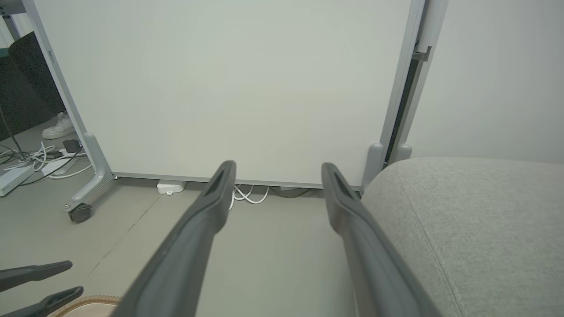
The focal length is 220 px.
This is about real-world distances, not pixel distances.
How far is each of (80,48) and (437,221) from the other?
0.908 meters

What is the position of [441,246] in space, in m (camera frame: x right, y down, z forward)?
(0.171, 0.093, 0.221)

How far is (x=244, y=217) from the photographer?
717 millimetres

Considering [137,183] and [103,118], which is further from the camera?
[137,183]

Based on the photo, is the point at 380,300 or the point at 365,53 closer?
the point at 380,300

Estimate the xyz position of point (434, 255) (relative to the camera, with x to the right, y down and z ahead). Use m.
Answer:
(0.162, 0.101, 0.218)

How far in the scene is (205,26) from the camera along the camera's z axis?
0.522m

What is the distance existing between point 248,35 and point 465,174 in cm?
52.3

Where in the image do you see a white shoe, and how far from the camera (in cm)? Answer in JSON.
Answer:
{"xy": [57, 128], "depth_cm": 131.4}

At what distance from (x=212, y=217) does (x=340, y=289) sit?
21.89 inches

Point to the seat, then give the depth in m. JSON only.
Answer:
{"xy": [476, 220], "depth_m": 0.228}

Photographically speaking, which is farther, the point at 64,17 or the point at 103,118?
the point at 103,118

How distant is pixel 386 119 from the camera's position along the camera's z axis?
0.594 metres

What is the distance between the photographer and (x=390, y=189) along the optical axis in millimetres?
337

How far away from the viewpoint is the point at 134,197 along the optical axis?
0.804 meters

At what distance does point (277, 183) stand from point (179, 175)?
0.358 metres

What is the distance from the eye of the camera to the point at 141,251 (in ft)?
1.991

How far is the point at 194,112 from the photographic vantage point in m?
0.646

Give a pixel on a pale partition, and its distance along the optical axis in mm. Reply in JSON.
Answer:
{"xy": [220, 88], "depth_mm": 599}

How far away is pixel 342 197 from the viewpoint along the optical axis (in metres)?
0.084
